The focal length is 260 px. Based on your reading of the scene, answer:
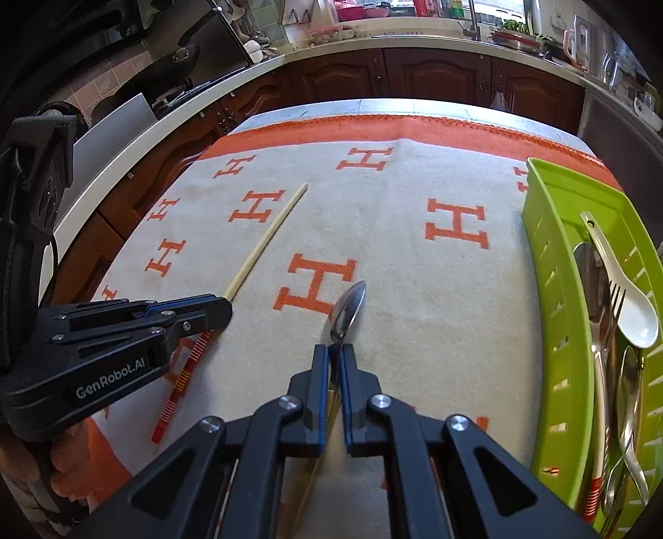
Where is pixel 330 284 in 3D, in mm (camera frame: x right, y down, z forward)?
(-1, -1, 156)

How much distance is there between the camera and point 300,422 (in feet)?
0.241

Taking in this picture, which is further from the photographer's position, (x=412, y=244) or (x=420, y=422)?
(x=412, y=244)

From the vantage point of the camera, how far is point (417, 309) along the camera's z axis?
0.135 meters

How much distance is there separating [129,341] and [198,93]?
71.3 cm

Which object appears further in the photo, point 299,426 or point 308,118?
point 308,118

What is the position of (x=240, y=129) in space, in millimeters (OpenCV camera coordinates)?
(-174, -295, 393)

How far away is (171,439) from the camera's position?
11.6 cm

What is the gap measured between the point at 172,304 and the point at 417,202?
0.603 ft

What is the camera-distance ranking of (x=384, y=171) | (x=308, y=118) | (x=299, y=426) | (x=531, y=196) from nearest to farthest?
(x=299, y=426) < (x=531, y=196) < (x=384, y=171) < (x=308, y=118)

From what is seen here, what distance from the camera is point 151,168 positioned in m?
0.372

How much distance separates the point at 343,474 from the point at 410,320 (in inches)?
3.45

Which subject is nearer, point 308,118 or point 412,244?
point 412,244

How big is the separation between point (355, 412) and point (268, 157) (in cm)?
29.4

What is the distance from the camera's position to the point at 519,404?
9.2 centimetres

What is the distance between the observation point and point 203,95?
1.331ft

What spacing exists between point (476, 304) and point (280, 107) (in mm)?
901

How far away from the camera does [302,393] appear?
88 millimetres

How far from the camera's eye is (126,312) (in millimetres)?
118

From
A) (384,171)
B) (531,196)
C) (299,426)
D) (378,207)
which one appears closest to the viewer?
(299,426)

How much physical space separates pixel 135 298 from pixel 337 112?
0.373 m

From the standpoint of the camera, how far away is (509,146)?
0.208 meters

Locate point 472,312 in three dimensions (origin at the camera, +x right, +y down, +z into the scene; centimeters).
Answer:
(7.8, 1.5, 12.6)
